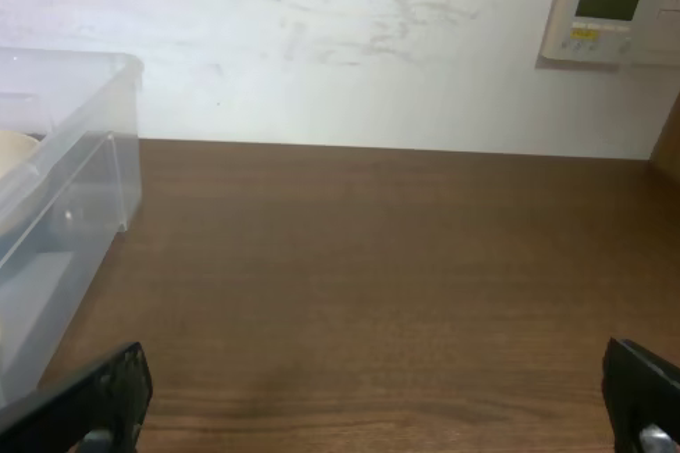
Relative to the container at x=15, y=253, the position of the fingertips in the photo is lower.
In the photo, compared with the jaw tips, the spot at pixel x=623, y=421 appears lower.
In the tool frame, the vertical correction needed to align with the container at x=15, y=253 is 4.7 cm down.
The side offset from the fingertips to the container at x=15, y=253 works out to 17.8 cm left.
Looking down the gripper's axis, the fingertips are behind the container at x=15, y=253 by 12.2 cm.
